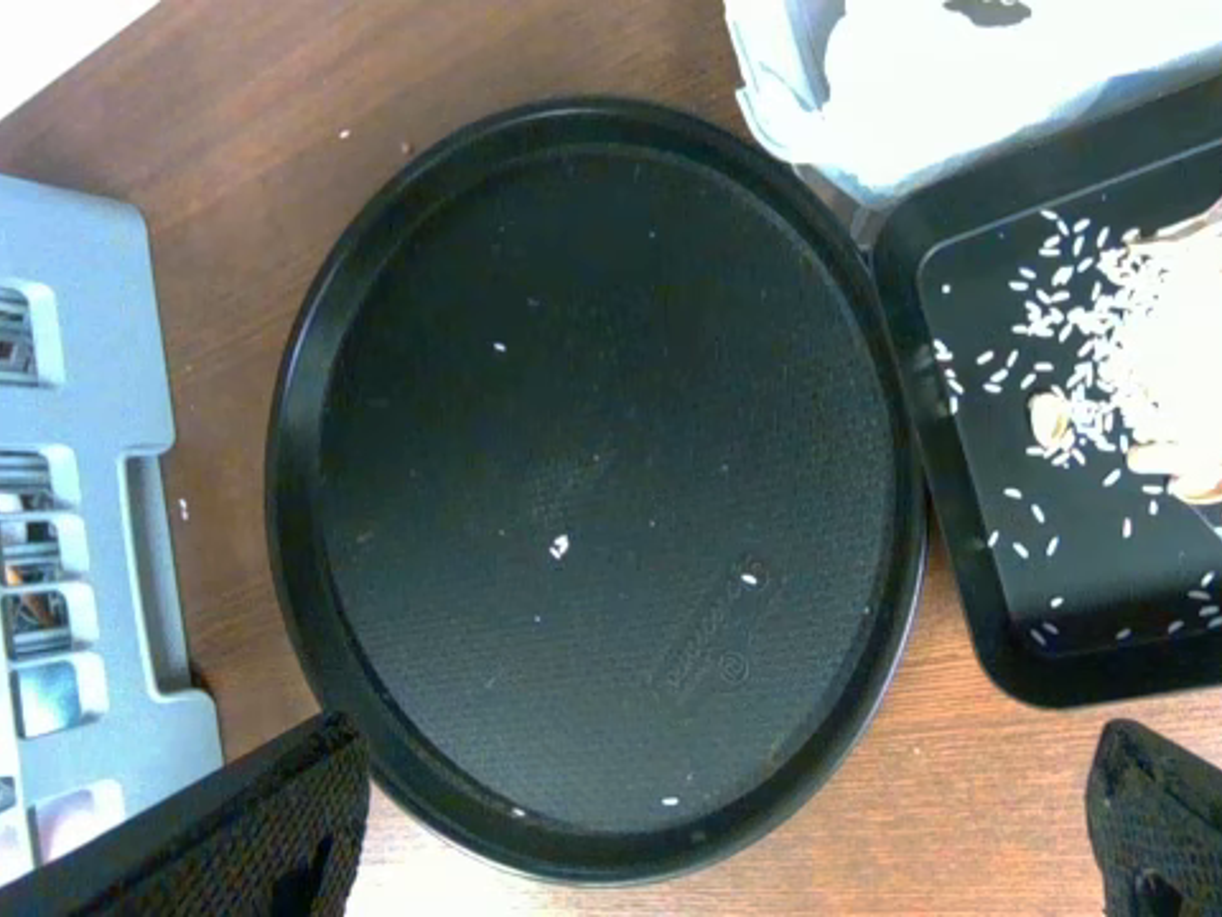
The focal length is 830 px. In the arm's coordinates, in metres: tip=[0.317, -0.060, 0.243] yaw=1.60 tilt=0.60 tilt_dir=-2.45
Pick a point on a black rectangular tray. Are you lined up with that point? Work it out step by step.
Black rectangular tray: pixel (1090, 627)
Spot straight below the gripper: (964, 571)
Gap right in the picture: about 0.043 m
Gap up in the picture: about -0.021 m
Picture right, in the arm's axes = (cos(yaw), sin(yaw)) = (cos(1.60), sin(1.60)) = (-0.029, 1.000)
Picture up, in the arm's axes = (-sin(yaw), cos(yaw)) = (-1.000, -0.029)
Move = gap right * picture right + gap up * picture up = 0.043 * (-0.029, 1.000) + (-0.021) * (-1.000, -0.029) = (0.020, 0.044) m
Goal = tip + move = (0.317, -0.060) + (0.020, 0.044) = (0.337, -0.016) m
Length of the move = sqrt(0.020^2 + 0.044^2) = 0.048 m
Lined up (within 0.02 m)? 0.048 >= 0.02, so no
